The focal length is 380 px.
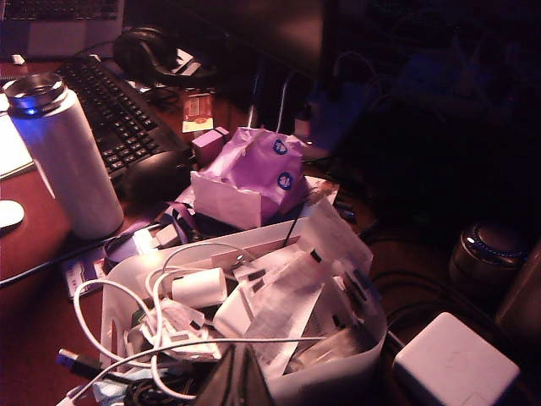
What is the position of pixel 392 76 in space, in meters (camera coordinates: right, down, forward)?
(0.225, -0.240, 0.739)

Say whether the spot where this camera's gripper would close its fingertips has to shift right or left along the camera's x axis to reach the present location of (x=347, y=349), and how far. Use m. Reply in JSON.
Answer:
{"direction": "right", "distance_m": 0.068}

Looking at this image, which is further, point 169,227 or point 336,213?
point 169,227

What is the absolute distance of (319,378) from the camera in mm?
298

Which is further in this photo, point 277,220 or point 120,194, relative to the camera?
point 120,194

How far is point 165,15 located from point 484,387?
37.63 inches

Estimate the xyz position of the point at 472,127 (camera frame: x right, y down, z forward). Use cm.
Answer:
(33.2, -12.5, 65.0)

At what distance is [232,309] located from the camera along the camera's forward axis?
341 mm

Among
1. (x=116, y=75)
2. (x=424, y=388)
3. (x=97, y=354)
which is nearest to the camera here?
(x=424, y=388)

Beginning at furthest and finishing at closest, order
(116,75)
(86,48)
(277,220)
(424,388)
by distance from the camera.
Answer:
(86,48), (116,75), (277,220), (424,388)

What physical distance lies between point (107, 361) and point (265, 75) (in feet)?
1.803

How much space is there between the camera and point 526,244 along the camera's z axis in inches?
15.05

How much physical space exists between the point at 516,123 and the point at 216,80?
0.533 meters

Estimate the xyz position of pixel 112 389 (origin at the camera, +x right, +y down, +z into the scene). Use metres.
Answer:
(-0.112, 0.129, 0.266)

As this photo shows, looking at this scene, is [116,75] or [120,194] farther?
[116,75]

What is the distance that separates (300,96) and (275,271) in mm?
365

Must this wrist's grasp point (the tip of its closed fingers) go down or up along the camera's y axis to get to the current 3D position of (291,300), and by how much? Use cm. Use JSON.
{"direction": "down", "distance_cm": 5.0}

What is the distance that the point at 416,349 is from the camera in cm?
34.8

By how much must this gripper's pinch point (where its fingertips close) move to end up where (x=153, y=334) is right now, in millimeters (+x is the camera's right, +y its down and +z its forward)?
(-92, 72, 223)

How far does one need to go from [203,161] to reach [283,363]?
0.360 meters

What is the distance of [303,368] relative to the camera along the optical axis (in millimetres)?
306

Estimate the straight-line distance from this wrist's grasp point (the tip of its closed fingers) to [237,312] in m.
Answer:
0.251

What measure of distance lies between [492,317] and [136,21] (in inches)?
36.92

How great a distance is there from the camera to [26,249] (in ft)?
1.587

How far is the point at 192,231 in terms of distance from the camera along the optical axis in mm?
478

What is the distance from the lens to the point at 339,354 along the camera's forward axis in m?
0.313

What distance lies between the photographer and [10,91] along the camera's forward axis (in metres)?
0.374
